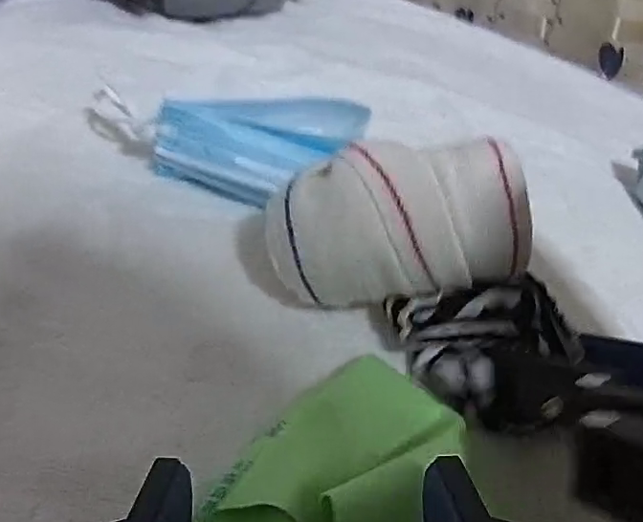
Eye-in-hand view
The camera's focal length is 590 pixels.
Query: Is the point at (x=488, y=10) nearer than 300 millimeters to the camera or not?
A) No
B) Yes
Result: A) No
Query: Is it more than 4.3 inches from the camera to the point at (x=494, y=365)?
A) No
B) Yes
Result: B) Yes
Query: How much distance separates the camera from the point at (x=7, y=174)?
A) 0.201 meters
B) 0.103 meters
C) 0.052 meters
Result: A) 0.201 meters
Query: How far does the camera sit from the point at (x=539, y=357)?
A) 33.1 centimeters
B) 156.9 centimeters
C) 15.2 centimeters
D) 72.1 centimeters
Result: C) 15.2 centimeters
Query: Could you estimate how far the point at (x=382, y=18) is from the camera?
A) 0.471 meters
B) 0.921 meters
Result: A) 0.471 meters
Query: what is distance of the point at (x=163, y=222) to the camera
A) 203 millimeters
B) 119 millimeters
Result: A) 203 millimeters
